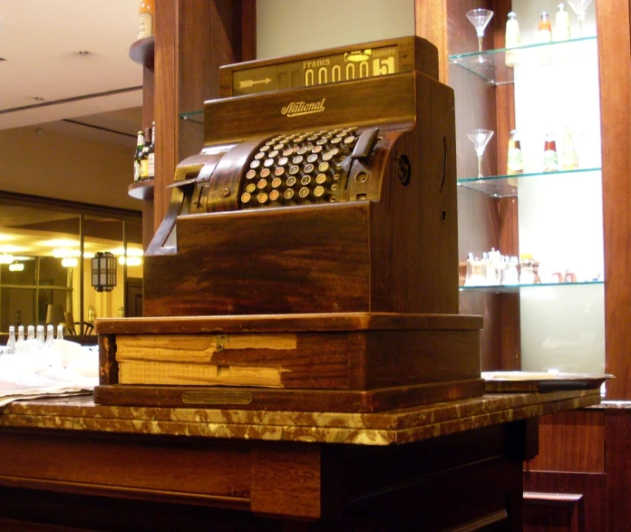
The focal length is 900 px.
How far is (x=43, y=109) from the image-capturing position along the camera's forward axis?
714 centimetres

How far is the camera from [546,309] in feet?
8.78

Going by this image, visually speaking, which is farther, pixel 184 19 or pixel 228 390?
pixel 184 19

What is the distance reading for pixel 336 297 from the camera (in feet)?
3.35

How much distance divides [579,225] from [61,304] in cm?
766

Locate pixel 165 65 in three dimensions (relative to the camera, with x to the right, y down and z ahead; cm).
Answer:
(-47, -63, 285)

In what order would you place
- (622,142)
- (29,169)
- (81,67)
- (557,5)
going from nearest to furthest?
1. (622,142)
2. (557,5)
3. (81,67)
4. (29,169)

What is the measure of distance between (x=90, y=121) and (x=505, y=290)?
625 cm

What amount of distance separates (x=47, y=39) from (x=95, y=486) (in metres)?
4.76

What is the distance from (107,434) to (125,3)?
4.11 metres

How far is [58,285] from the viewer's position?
9477 millimetres

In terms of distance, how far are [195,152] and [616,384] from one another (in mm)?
1484

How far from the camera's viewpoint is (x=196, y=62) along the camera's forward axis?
114 inches

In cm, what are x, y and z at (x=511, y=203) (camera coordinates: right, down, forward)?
(59, -19, 272)

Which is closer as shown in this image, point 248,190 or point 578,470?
point 248,190

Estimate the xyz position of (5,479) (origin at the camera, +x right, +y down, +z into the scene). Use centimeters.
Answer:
(-41, 28, 119)

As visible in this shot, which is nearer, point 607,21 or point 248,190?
point 248,190

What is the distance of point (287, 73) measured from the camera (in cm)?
134

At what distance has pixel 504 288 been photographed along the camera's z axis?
8.64 ft

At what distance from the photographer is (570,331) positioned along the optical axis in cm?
262

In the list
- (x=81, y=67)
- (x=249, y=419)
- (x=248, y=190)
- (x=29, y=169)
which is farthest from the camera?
(x=29, y=169)

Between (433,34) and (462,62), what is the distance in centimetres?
13

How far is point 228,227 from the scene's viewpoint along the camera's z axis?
1.11 m
